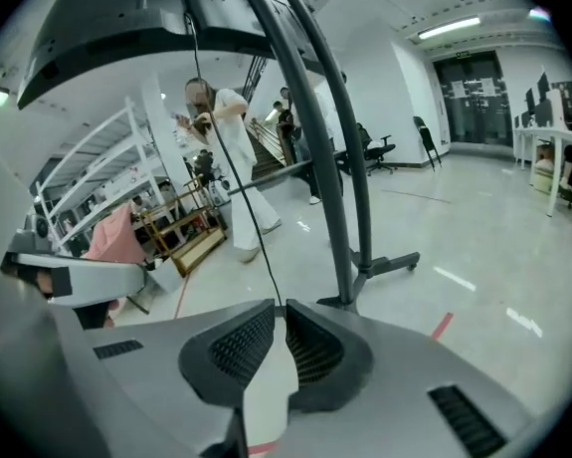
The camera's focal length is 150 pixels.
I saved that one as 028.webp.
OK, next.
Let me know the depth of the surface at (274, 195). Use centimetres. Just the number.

238.6

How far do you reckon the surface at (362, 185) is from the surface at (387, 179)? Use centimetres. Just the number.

220.2

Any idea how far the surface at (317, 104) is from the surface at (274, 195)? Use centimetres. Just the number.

217.4

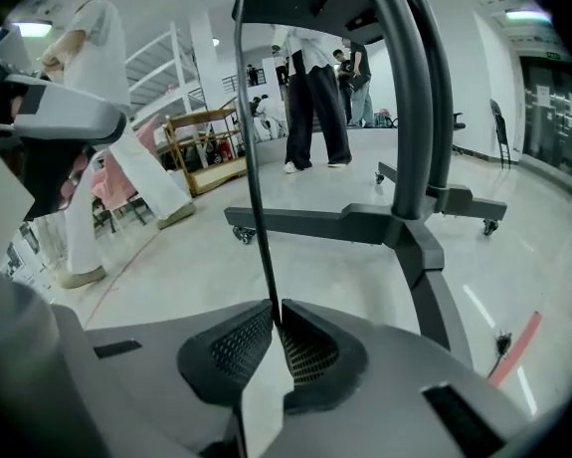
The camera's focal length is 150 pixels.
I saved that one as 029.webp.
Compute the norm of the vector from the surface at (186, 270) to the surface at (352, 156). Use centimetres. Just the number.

175.8

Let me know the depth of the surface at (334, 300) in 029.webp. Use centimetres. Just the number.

26.5

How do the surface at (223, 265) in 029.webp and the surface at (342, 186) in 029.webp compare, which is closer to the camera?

surface at (223, 265) in 029.webp

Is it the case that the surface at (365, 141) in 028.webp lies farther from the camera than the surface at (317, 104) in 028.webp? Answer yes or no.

Yes.

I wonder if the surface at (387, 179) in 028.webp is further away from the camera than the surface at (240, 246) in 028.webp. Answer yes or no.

Yes.

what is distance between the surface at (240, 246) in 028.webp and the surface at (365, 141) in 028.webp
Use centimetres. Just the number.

284.5

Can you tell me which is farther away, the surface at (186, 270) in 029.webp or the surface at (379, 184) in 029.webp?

surface at (379, 184) in 029.webp

